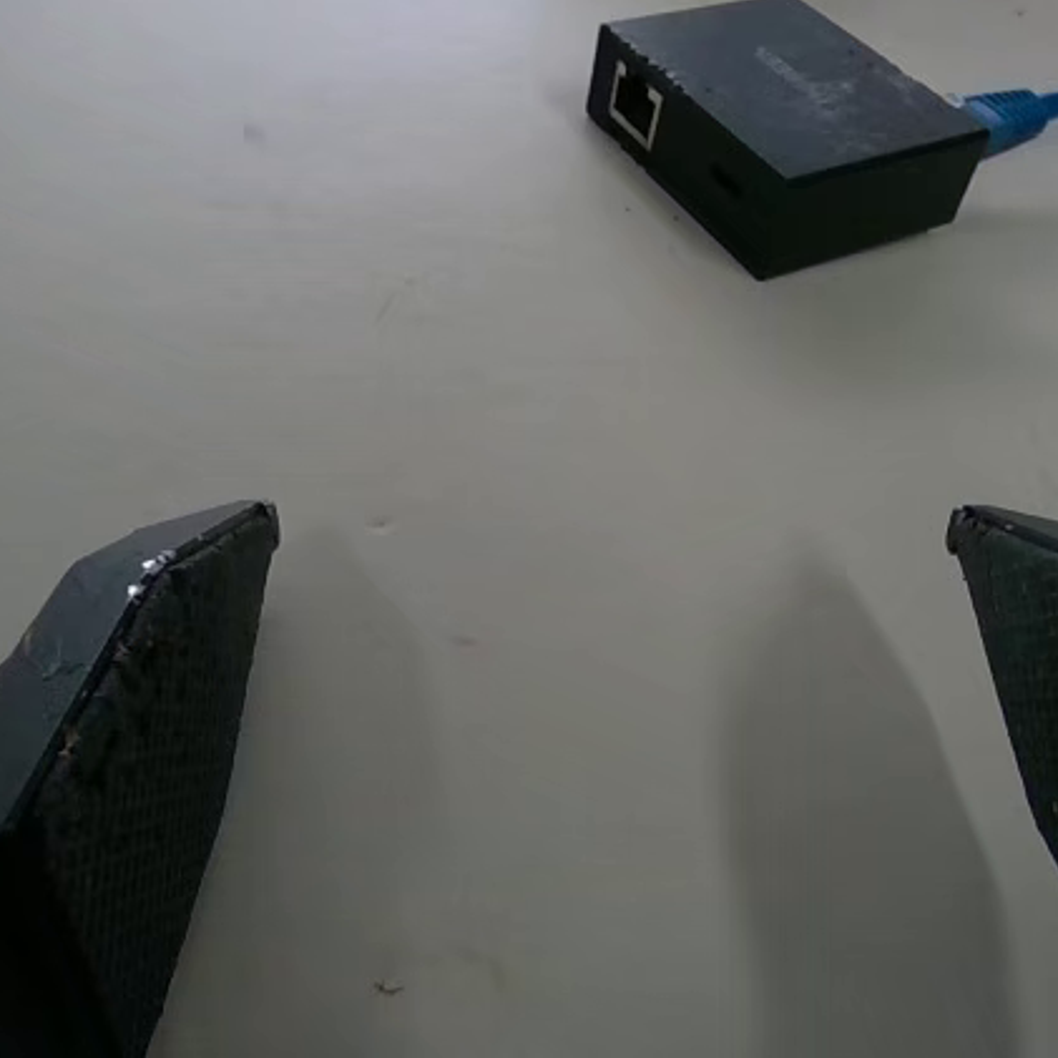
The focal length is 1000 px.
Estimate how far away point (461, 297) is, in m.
0.148
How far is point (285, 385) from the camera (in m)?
0.129
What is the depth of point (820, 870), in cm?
9.9
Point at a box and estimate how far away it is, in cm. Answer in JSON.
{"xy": [790, 124], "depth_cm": 16.4}
